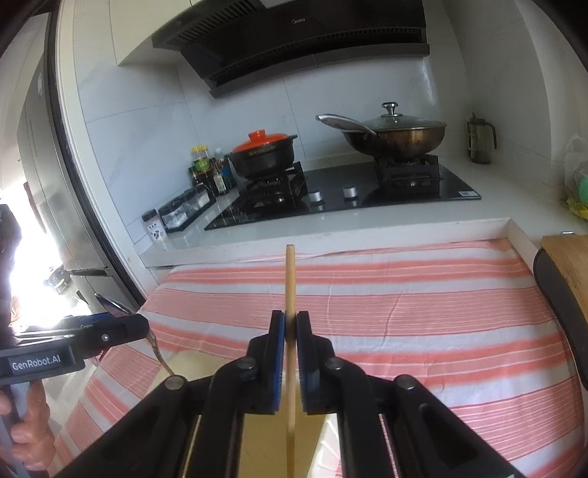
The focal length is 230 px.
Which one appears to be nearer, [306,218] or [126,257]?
[306,218]

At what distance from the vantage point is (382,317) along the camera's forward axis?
0.31m

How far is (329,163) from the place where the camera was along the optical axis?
93.9 centimetres

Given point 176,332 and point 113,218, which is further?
point 113,218

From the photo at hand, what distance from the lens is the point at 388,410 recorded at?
58 mm

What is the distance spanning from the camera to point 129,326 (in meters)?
0.12

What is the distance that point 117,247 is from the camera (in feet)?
1.91

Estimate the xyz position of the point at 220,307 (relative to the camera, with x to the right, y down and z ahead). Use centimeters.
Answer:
(-14.1, 13.1, 41.9)

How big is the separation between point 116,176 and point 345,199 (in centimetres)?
71.6

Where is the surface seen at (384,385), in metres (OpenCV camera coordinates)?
(0.033, 0.051, 0.065)

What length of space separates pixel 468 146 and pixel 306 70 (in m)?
0.72

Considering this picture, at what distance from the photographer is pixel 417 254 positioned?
0.40 m

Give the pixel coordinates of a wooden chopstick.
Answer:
(290,281)

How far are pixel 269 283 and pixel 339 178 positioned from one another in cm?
45.1

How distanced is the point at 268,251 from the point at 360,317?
0.847ft

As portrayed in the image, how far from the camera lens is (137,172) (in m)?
0.67

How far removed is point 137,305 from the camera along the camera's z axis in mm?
707

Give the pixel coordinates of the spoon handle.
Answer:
(158, 351)

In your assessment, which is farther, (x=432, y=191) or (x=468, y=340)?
(x=432, y=191)
